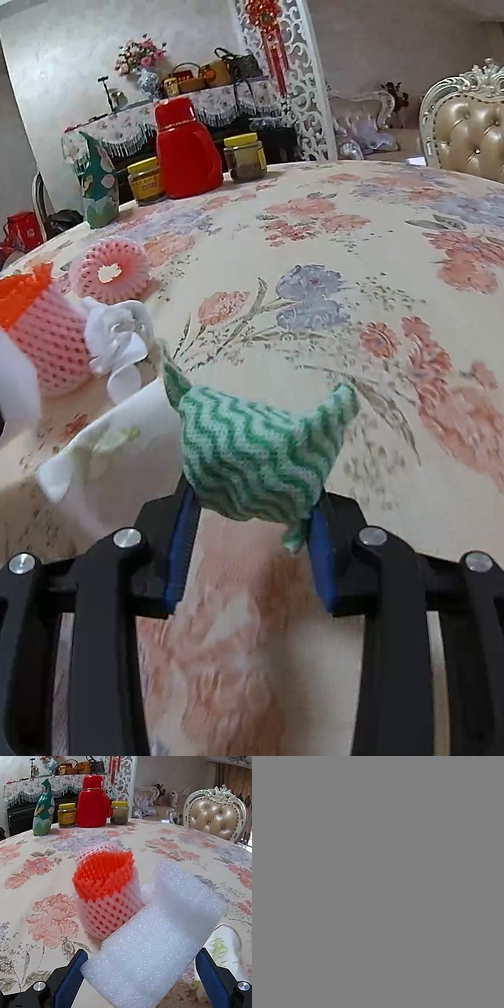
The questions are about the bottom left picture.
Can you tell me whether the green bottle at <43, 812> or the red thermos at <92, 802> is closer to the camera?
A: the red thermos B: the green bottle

B

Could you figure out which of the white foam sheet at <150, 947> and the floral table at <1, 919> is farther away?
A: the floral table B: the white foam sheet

A

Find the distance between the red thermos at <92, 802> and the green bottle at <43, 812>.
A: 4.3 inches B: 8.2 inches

B

